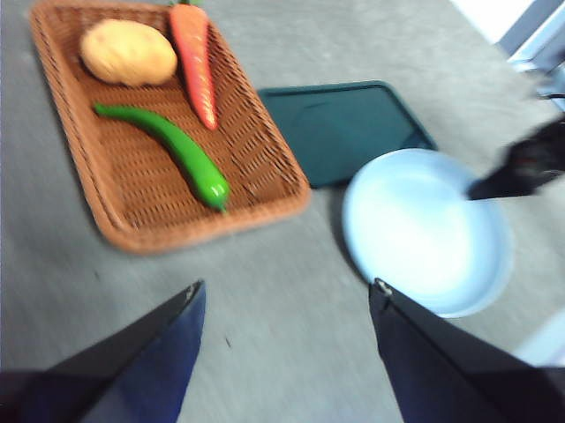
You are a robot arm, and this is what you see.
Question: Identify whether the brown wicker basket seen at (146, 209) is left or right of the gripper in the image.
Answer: left

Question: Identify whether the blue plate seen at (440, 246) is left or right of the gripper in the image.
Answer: right

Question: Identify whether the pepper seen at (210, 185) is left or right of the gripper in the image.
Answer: left

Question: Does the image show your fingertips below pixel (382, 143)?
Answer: yes

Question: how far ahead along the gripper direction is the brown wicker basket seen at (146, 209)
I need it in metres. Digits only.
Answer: 0.235

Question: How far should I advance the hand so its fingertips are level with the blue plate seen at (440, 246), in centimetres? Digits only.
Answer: 35.3

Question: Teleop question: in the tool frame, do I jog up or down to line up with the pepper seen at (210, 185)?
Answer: down

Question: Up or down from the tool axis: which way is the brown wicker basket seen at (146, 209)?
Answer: down

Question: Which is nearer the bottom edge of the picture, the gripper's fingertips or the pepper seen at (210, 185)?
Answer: the gripper's fingertips

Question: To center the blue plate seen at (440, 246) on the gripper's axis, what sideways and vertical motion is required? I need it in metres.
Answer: right by 0.193 and down by 0.150

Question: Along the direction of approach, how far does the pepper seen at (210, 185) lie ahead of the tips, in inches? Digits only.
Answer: 9.8

